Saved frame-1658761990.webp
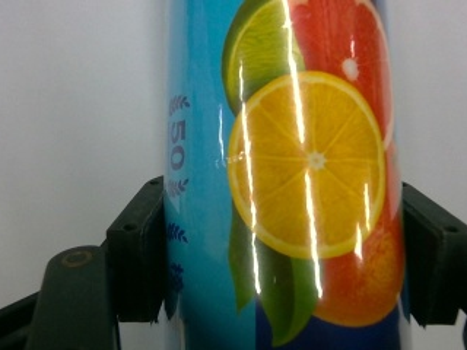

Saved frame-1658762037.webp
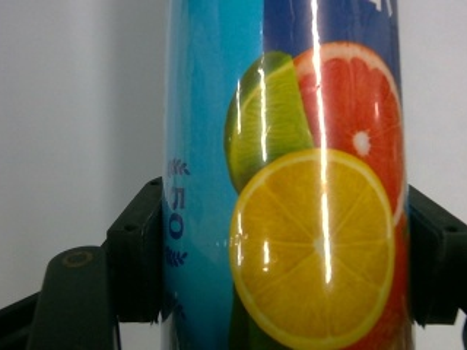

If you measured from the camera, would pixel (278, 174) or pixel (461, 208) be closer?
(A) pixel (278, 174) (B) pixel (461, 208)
A

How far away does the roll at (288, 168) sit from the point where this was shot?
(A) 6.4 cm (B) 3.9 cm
A

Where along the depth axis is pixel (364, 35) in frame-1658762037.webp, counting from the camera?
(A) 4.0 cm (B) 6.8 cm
B

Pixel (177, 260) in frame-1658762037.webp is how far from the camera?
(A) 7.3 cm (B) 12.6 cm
A

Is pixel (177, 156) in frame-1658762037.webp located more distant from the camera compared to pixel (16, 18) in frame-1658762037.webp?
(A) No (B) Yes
A

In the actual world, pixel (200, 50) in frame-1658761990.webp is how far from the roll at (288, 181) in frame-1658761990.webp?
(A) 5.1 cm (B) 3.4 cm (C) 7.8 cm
B

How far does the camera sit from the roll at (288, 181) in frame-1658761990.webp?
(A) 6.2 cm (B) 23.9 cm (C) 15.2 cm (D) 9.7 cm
A

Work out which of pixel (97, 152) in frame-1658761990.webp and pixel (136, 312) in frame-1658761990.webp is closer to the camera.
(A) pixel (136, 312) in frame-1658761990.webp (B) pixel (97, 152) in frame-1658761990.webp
A

